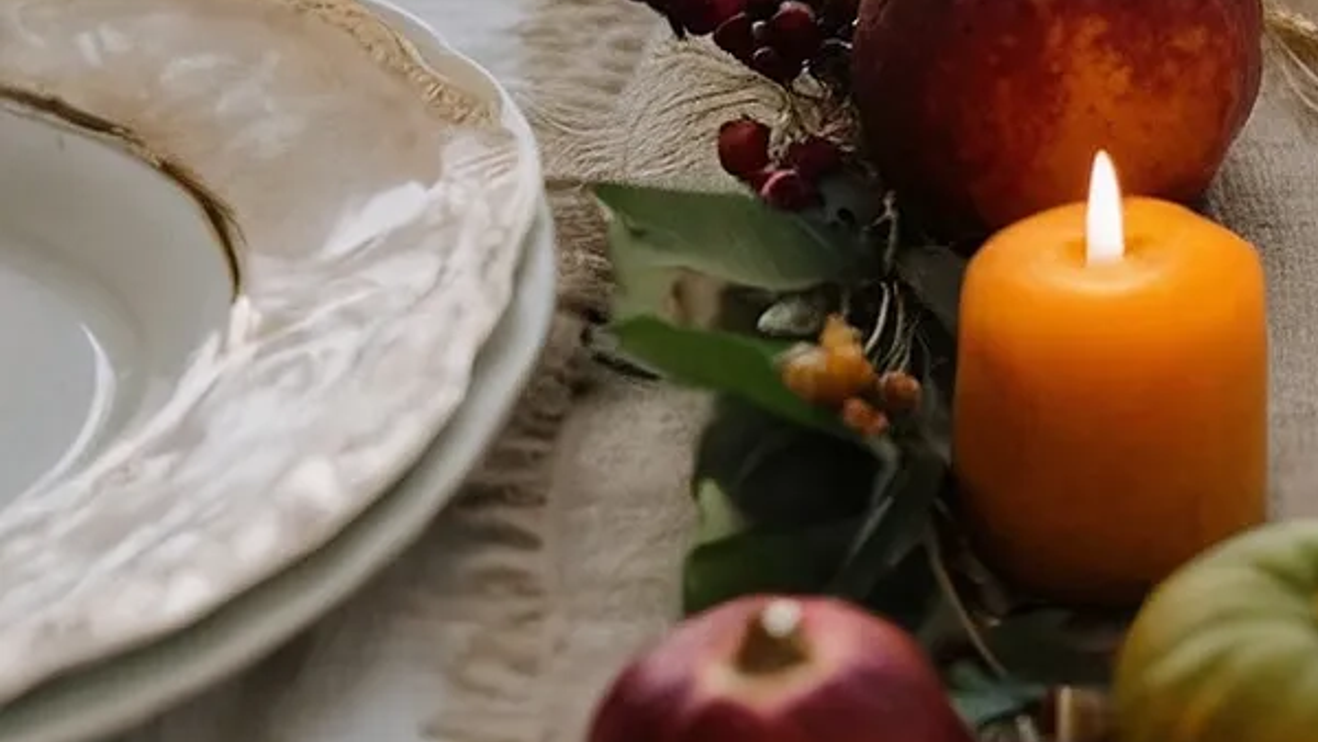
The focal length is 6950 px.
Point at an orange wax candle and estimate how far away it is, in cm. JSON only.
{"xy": [1112, 394], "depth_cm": 132.3}
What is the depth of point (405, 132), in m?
1.42
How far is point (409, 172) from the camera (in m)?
1.41
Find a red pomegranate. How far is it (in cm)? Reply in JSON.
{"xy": [1057, 42], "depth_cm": 140.6}
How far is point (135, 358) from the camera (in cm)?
139.0
